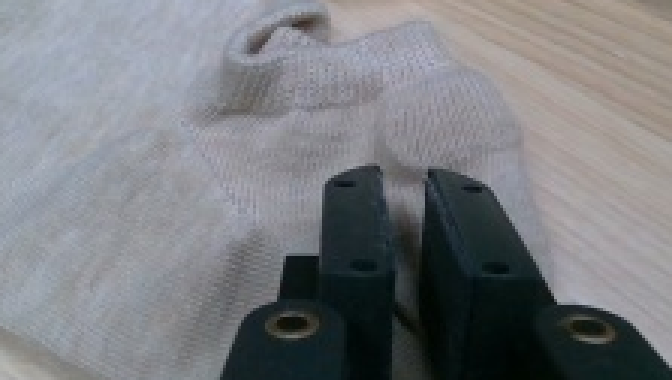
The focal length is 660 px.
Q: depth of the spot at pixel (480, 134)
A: 0.104 m.
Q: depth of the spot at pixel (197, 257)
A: 0.094 m.
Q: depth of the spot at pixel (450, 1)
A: 0.145 m.
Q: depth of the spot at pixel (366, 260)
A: 0.076 m.
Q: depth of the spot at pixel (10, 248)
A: 0.096 m.
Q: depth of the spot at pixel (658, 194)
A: 0.122 m.
